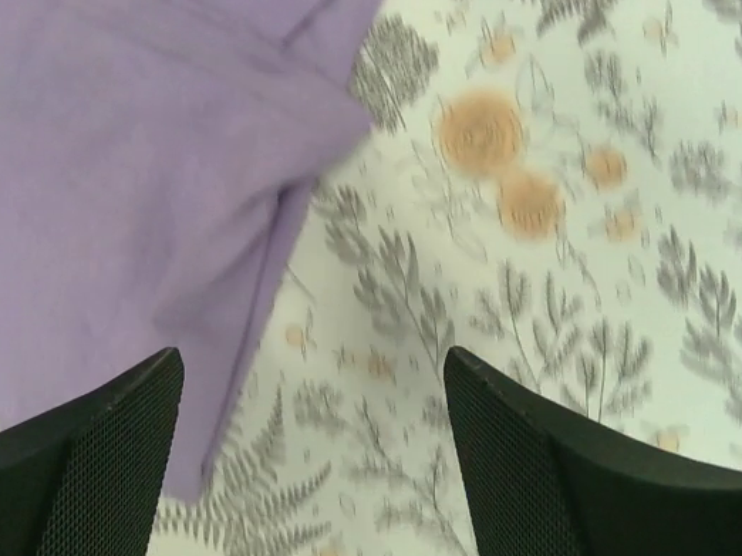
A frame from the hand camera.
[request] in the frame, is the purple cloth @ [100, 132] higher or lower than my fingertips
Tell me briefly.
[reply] The purple cloth @ [100, 132] is higher in the frame.
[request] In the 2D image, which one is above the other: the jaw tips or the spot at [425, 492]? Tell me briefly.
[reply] The jaw tips appear above the spot at [425, 492] in the 2D image.
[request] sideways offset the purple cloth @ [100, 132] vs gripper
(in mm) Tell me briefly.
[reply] Roughly 110mm to the left.
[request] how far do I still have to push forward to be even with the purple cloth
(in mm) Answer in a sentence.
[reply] The purple cloth is 160mm ahead.
